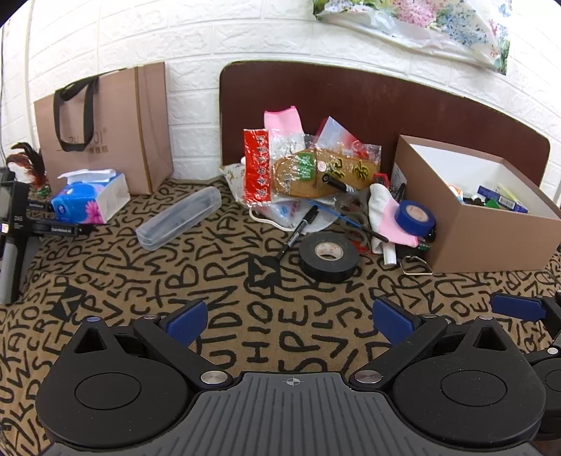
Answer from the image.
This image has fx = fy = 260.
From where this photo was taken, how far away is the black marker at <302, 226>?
0.375 meters.

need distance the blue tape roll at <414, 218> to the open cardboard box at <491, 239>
0.121 meters.

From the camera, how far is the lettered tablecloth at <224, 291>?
0.287 meters.

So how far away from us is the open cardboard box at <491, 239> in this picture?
0.286 meters.

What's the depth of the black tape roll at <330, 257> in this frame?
0.334 meters.

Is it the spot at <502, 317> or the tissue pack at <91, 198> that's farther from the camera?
The tissue pack at <91, 198>.

